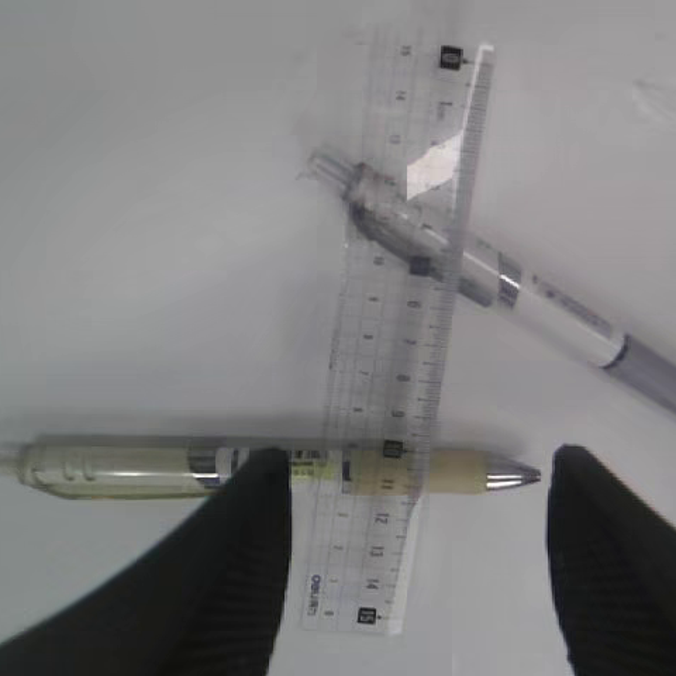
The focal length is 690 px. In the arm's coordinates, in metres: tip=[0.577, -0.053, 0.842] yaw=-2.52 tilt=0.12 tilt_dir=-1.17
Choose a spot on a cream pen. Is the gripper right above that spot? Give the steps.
Cream pen: pixel (127, 462)
Going straight down, the gripper lands at: (411, 374)
Gap right in the picture ≈ -0.074 m
Gap up in the picture ≈ -0.022 m
Picture right, in the arm's axes = (cos(yaw), sin(yaw)) = (cos(-2.52), sin(-2.52)) = (-0.813, -0.582)
Picture up, in the arm's axes = (-sin(yaw), cos(yaw)) = (0.582, -0.813)
Move = gap right · picture right + gap up · picture up = -0.074 · (-0.813, -0.582) + (-0.022) · (0.582, -0.813) = (0.047, 0.061) m
Goal = tip + move = (0.577, -0.053) + (0.047, 0.061) = (0.624, 0.008) m
Length of the move = √(0.047² + 0.061²) = 0.077 m
Lined up (within 0.02 m)? 0.077 ≥ 0.02, so no
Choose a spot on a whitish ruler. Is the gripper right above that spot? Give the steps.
Whitish ruler: pixel (400, 340)
Going straight down, the gripper lands at: (411, 374)
Gap right in the picture ≈ -0.003 m
Gap up in the picture ≈ 0.010 m
Picture right, in the arm's axes = (cos(yaw), sin(yaw)) = (cos(-2.52), sin(-2.52)) = (-0.813, -0.582)
Picture up, in the arm's axes = (-sin(yaw), cos(yaw)) = (0.582, -0.813)
Move = gap right · picture right + gap up · picture up = -0.003 · (-0.813, -0.582) + 0.010 · (0.582, -0.813) = (0.008, -0.006) m
Goal = tip + move = (0.577, -0.053) + (0.008, -0.006) = (0.585, -0.059) m
Length of the move = √(0.008² + (-0.006)²) = 0.010 m
Lined up (within 0.02 m)? 0.010 < 0.02, so yes
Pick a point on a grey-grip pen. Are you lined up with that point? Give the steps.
Grey-grip pen: pixel (562, 317)
Going straight down, the gripper lands at: (411, 374)
Gap right in the picture ≈ 0.039 m
Gap up in the picture ≈ 0.016 m
Picture right, in the arm's axes = (cos(yaw), sin(yaw)) = (cos(-2.52), sin(-2.52)) = (-0.813, -0.582)
Picture up, in the arm's axes = (-sin(yaw), cos(yaw)) = (0.582, -0.813)
Move = gap right · picture right + gap up · picture up = 0.039 · (-0.813, -0.582) + 0.016 · (0.582, -0.813) = (-0.022, -0.036) m
Goal = tip + move = (0.577, -0.053) + (-0.022, -0.036) = (0.555, -0.089) m
Length of the move = √((-0.022)² + (-0.036)²) = 0.042 m
Lined up (within 0.02 m)? 0.042 ≥ 0.02, so no
